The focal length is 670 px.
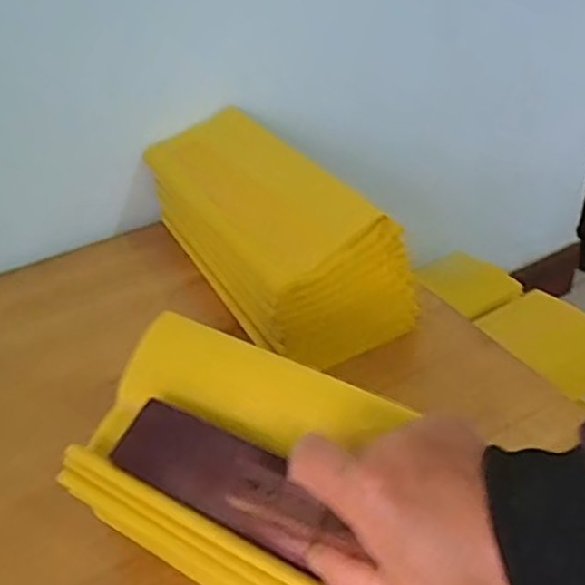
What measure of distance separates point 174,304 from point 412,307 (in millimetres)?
220

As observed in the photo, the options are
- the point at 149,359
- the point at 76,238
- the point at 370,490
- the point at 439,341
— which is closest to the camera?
the point at 370,490

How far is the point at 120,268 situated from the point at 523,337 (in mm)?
530

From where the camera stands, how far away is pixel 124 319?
61.6 centimetres

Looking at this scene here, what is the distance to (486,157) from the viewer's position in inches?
46.67

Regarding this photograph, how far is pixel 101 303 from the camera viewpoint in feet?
2.097

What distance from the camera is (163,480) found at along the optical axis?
0.357 metres

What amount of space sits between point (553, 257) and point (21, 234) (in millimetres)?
904

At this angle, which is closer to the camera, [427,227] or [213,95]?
[427,227]

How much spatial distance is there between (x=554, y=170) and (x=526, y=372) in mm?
751

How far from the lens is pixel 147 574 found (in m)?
0.411

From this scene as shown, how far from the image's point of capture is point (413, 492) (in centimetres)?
27.3

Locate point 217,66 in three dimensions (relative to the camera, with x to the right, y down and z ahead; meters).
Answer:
(-0.157, -0.470, 1.413)

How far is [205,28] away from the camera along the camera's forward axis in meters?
1.402

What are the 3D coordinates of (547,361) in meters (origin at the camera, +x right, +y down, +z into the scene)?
(0.332, 0.090, 0.873)

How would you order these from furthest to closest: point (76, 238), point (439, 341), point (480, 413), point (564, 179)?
point (564, 179) > point (76, 238) > point (439, 341) > point (480, 413)

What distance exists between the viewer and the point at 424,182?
4.037ft

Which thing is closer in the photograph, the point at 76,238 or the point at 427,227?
the point at 76,238

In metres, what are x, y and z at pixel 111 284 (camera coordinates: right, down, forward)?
(-0.177, -0.008, 0.661)

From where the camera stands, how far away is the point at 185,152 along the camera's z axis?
0.681 meters

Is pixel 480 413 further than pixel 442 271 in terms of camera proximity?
No

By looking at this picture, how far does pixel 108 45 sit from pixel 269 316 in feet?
3.591

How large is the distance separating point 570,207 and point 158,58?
0.871m
